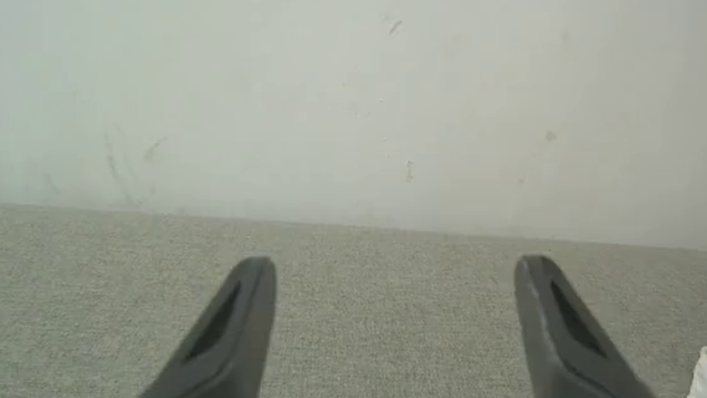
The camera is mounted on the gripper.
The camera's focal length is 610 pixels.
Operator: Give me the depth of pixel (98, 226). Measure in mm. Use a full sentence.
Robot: Measured from the camera, pixel (98, 226) is 426 millimeters away.
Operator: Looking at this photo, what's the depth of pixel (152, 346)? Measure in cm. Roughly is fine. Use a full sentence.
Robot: Looking through the camera, pixel (152, 346) is about 30 centimeters away.
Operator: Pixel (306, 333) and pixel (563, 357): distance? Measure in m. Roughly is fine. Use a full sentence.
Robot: Going straight from pixel (306, 333) to pixel (563, 357) covers 0.25 meters.
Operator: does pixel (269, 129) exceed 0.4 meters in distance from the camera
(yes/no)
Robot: yes
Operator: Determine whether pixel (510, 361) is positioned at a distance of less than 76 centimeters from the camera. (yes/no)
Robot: yes
